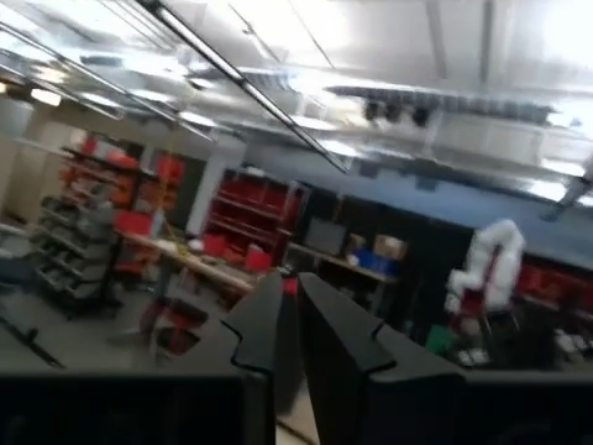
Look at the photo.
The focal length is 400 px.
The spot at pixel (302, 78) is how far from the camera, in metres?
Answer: 3.939 m, roughly.
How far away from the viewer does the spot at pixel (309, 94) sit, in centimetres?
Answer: Looks like 430.8 cm.
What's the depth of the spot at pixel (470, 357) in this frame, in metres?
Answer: Looks like 0.617 m.
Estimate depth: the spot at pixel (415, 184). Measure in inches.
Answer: Close to 196.9 in.
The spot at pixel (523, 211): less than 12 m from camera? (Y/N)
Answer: Y
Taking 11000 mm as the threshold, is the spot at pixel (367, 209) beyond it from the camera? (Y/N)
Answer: N
